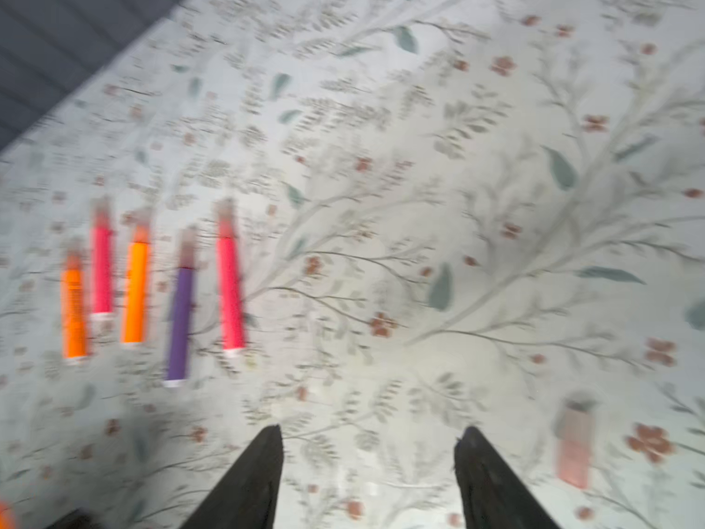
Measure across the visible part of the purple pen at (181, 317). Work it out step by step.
Actual size ≈ 14.1 cm
Endpoints: (174, 386), (192, 226)
Size in pixels = √((192 - 174)² + (386 - 226)²) = 161 px
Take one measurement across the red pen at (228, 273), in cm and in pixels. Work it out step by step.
Actual size ≈ 14.1 cm
Endpoints: (223, 200), (234, 355)
Size in pixels = √((234 - 223)² + (355 - 200)²) = 155 px
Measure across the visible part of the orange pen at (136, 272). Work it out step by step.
Actual size ≈ 13.2 cm
Endpoints: (132, 343), (141, 214)
Size in pixels = √((141 - 132)² + (343 - 214)²) = 129 px
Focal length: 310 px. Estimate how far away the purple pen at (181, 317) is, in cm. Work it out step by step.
Distance = focal length × actual size / size in pixels = 310 × 14.1 / 161 = 27.1 cm
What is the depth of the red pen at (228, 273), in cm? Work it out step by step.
Distance = focal length × actual size / size in pixels = 310 × 14.1 / 155 = 28.2 cm
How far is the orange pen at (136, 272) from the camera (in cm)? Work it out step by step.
Distance = focal length × actual size / size in pixels = 310 × 13.2 / 129 = 31.7 cm
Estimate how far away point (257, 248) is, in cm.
28.1
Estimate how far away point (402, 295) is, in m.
0.230
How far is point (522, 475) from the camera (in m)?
0.184
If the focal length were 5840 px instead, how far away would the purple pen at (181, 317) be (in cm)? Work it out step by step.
Distance = focal length × actual size / size in pixels = 5840 × 14.1 / 161 = 511.5 cm
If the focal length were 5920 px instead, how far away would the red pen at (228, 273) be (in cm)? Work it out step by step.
Distance = focal length × actual size / size in pixels = 5920 × 14.1 / 155 = 538.5 cm
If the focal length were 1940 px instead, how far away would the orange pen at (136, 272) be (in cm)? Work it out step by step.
Distance = focal length × actual size / size in pixels = 1940 × 13.2 / 129 = 198.5 cm
